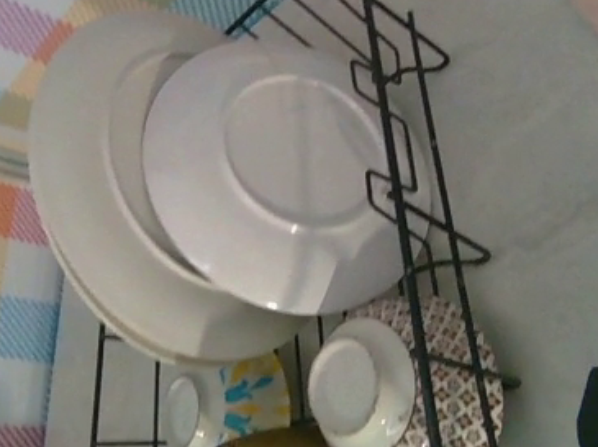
**Question:** i need the depth for the surface at 290,110
Answer in inches. Digits only.
**Answer:** 16.3

**Question:** How much farther away does the surface at 115,64 sit than the surface at 469,341 (inches)? Digits only.
**Answer:** 2.4

**Question:** How far does the camera sit from the surface at 515,67 (inches)? Digits only.
**Answer:** 16.7

**Question:** How far is the surface at 315,367 from me, looking through this camera (inches)? Digits only.
**Answer:** 14.8

**Question:** The surface at 187,30 farther than the surface at 292,221 by (inches)? Digits only.
**Answer:** 2.8

**Question:** Let me check the distance from the surface at 515,67 to the surface at 315,367. Answer in inches. Digits only.
**Answer:** 9.1

